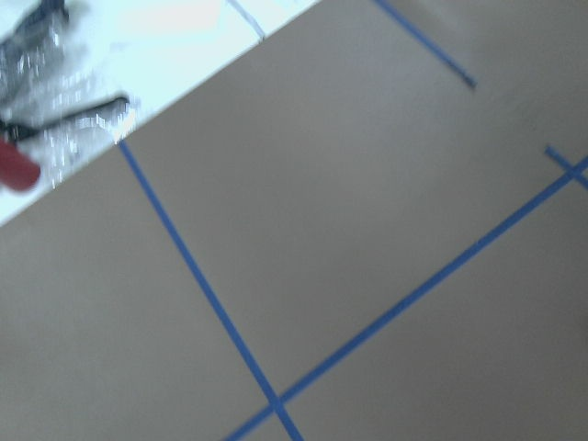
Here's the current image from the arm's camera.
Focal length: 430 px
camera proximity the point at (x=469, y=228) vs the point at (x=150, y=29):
the point at (x=469, y=228)
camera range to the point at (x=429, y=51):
555 mm
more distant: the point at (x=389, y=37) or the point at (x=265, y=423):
the point at (x=389, y=37)
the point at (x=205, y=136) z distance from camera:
567 mm
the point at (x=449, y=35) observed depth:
559 mm
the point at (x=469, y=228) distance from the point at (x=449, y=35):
269 mm
